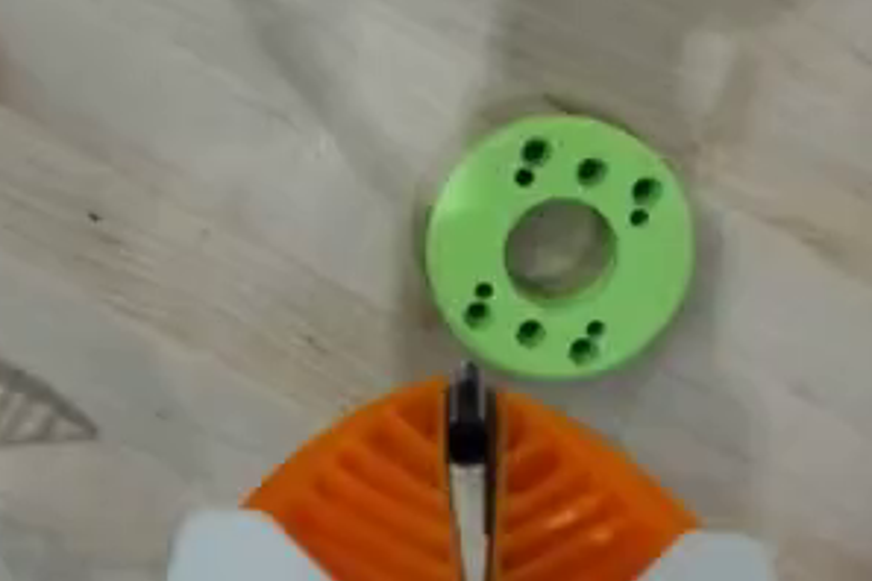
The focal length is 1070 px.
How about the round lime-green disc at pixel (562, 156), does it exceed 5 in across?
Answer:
no
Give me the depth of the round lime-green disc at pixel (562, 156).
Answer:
The round lime-green disc at pixel (562, 156) is at a depth of 344 mm.
